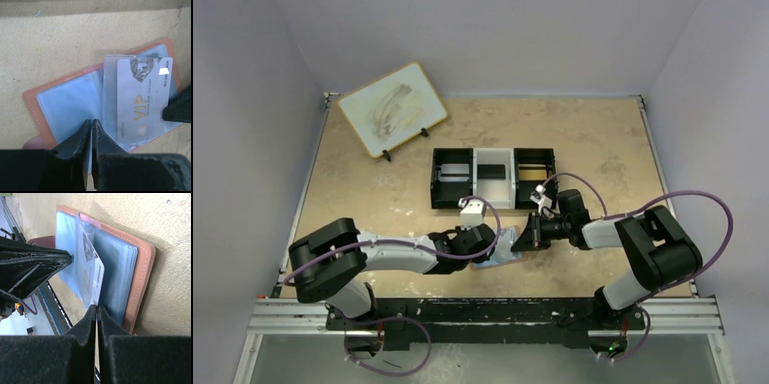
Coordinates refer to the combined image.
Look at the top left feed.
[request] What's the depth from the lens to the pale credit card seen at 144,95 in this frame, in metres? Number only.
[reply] 0.150
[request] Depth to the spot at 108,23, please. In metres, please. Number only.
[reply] 0.152
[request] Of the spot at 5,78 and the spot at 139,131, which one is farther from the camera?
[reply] spot at 139,131
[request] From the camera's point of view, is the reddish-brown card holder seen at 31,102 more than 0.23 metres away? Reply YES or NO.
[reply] NO
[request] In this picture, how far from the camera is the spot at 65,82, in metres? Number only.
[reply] 0.148
